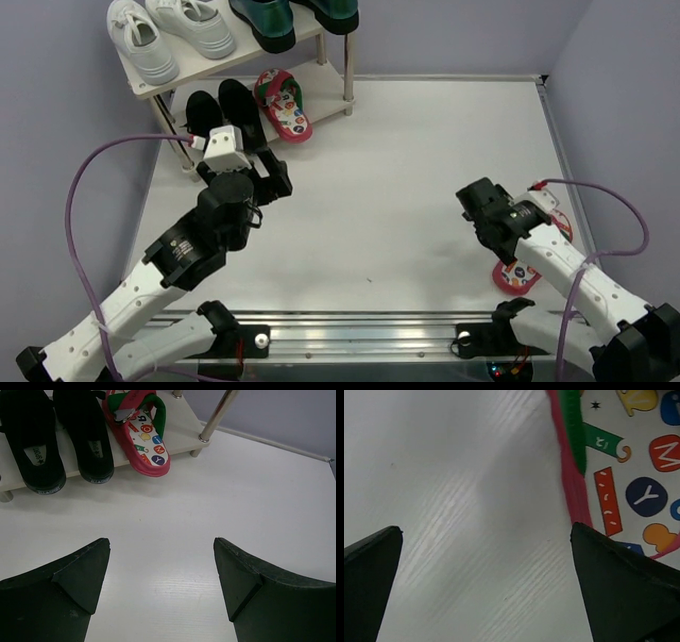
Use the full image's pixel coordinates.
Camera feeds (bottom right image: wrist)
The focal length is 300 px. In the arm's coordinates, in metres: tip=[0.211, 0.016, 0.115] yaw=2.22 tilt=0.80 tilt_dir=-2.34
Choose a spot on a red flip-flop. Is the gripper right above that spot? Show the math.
Red flip-flop: at (636, 447)
Going straight down, the gripper lands at: (508, 508)
Error right in the picture ≈ 0.086 m
Error up in the picture ≈ 0.044 m
Picture right, in the arm's axes = (cos(yaw), sin(yaw)) = (cos(2.22), sin(2.22)) = (-0.605, 0.797)
Picture up, in the arm's axes = (-sin(yaw), cos(yaw)) = (-0.797, -0.605)
Move = error right * picture right + error up * picture up = 0.086 * (-0.605, 0.797) + 0.044 * (-0.797, -0.605) = (-0.087, 0.042) m
Target = tip + move = (0.211, 0.016) + (-0.087, 0.042) = (0.124, 0.058) m
Distance to move = sqrt((-0.087)^2 + 0.042^2) = 0.097 m
Lined up (within 0.02 m)? 0.097 >= 0.02, so no
